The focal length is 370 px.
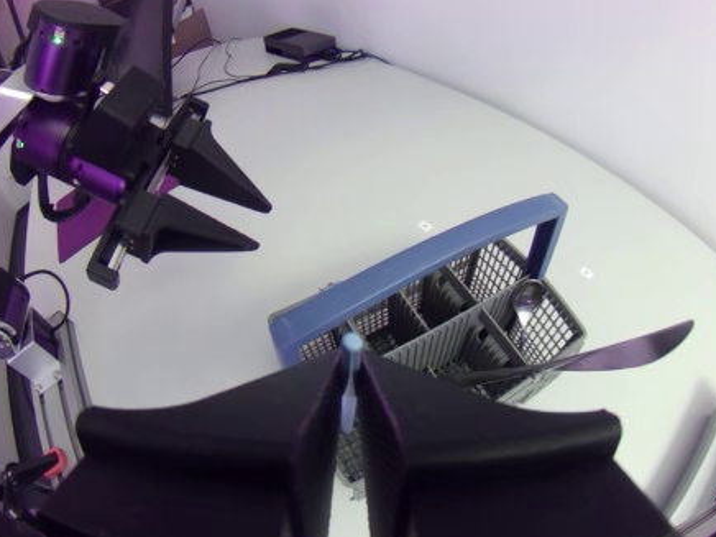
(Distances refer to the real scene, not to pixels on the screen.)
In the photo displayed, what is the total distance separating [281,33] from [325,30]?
143mm

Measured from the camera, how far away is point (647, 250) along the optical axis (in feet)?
1.47

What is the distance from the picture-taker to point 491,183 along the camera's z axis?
55.4 centimetres

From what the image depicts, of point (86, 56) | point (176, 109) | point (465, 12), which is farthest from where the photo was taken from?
point (176, 109)

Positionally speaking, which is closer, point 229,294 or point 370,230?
point 229,294

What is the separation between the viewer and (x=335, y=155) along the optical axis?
24.61 inches

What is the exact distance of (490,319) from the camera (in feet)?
0.94

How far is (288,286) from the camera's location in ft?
1.51

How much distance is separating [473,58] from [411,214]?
1.446 feet

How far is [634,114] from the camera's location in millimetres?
467

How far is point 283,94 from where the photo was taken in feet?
2.66

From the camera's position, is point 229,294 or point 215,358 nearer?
point 215,358

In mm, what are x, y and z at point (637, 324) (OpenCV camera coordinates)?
(359, 74, 377)

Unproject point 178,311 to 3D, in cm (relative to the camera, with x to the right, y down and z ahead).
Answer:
(-23.4, 5.7, 44.6)

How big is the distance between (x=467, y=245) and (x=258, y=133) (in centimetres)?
62.1

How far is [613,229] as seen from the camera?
47.7cm

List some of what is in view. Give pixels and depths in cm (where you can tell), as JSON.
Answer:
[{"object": "knife", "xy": [616, 348]}, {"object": "spoon", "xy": [524, 299], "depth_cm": 30.0}]

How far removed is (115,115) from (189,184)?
92 millimetres
